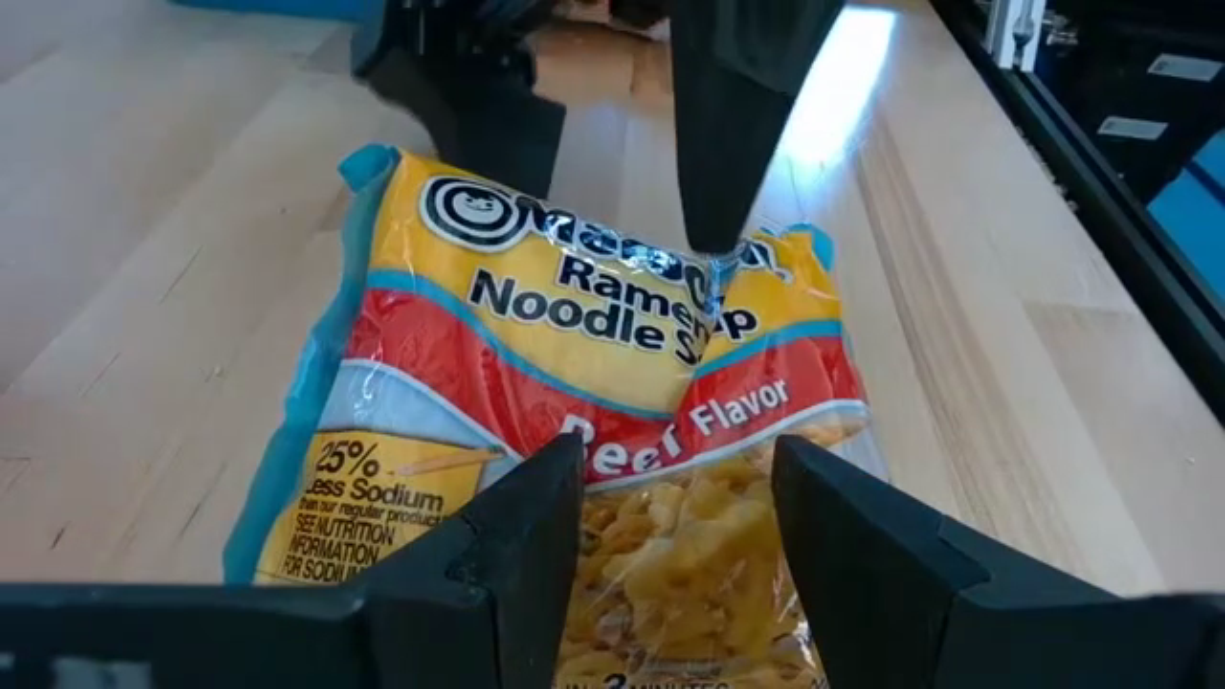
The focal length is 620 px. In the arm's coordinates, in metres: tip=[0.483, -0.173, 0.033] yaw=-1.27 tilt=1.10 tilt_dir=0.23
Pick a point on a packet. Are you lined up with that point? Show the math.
Packet: at (521, 328)
Going straight down, the gripper lands at: (673, 464)
Gap right in the picture ≈ -0.030 m
Gap up in the picture ≈ 0.023 m
Picture right, in the arm's axes = (cos(yaw), sin(yaw)) = (cos(-1.27), sin(-1.27)) = (0.296, -0.955)
Picture up, in the arm's axes = (-sin(yaw), cos(yaw)) = (0.955, 0.296)
Move = gap right * picture right + gap up * picture up = -0.030 * (0.296, -0.955) + 0.023 * (0.955, 0.296) = (0.013, 0.035) m
New position = tip + move = (0.483, -0.173) + (0.013, 0.035) = (0.496, -0.138) m
Distance to move = sqrt(0.013^2 + 0.035^2) = 0.037 m
Lined up (within 0.02 m)? 0.037 >= 0.02, so no
